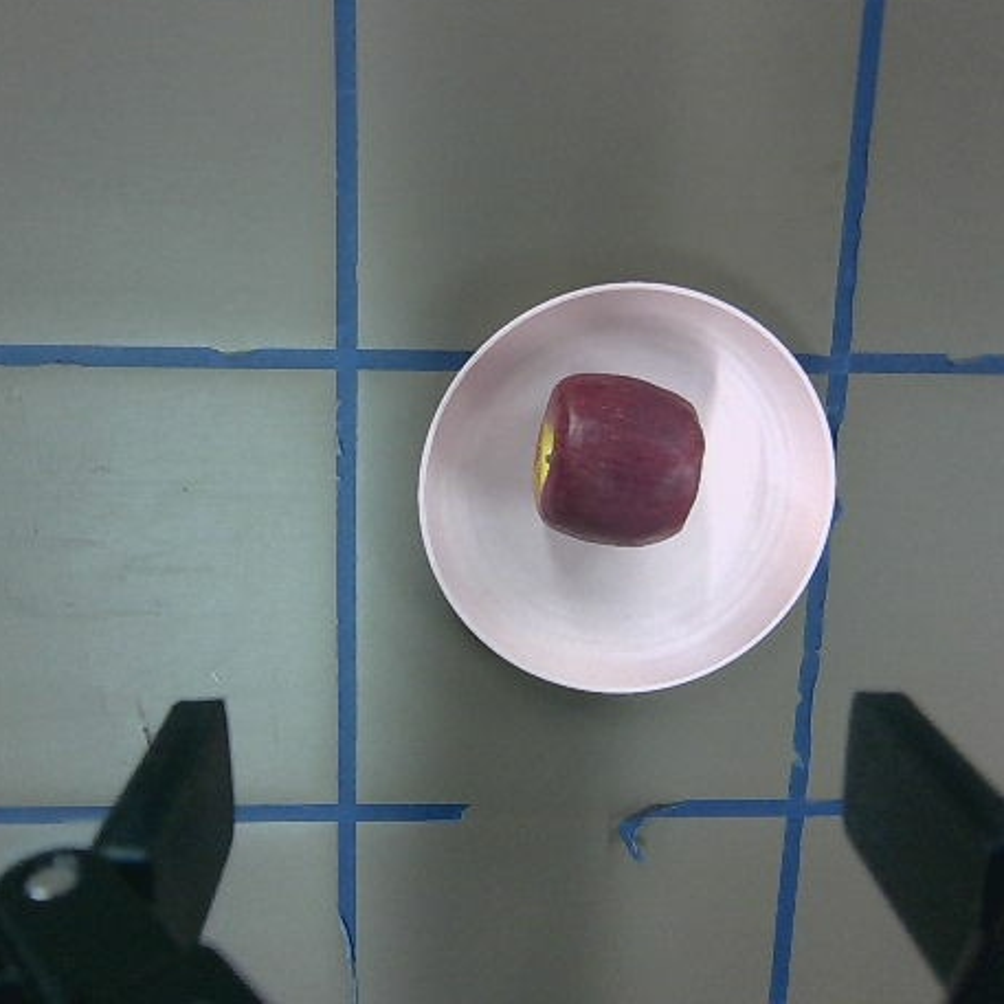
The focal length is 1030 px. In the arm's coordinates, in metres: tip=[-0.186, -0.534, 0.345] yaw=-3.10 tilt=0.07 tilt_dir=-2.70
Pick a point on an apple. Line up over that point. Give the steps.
Apple: pixel (622, 444)
Spot straight below the gripper: (458, 429)
Offset right in the image ≈ 0.066 m
Offset up in the image ≈ 0.000 m
Image right, in the arm's axes = (cos(yaw), sin(yaw)) = (cos(-3.10), sin(-3.10)) = (-0.999, -0.042)
Image up, in the arm's axes = (-sin(yaw), cos(yaw)) = (0.042, -0.999)
Move = offset right × image right + offset up × image up = 0.066 × (-0.999, -0.042) + 0.000 × (0.042, -0.999) = (-0.066, -0.003) m
New position = tip + move = (-0.186, -0.534) + (-0.066, -0.003) = (-0.252, -0.537) m
Distance to move = √((-0.066)² + (-0.003)²) = 0.066 m
Lined up to begin with (within 0.02 m)? 0.066 ≥ 0.02, so no
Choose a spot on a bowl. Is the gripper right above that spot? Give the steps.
Bowl: pixel (592, 618)
Spot straight below the gripper: (458, 429)
Offset right in the image ≈ 0.067 m
Offset up in the image ≈ -0.099 m
Image right, in the arm's axes = (cos(yaw), sin(yaw)) = (cos(-3.10), sin(-3.10)) = (-0.999, -0.042)
Image up, in the arm's axes = (-sin(yaw), cos(yaw)) = (0.042, -0.999)
Move = offset right × image right + offset up × image up = 0.067 × (-0.999, -0.042) + (-0.099) × (0.042, -0.999) = (-0.071, 0.096) m
New position = tip + move = (-0.186, -0.534) + (-0.071, 0.096) = (-0.257, -0.438) m
Distance to move = √((-0.071)² + 0.096²) = 0.119 m
Lined up (within 0.02 m)? 0.119 ≥ 0.02, so no
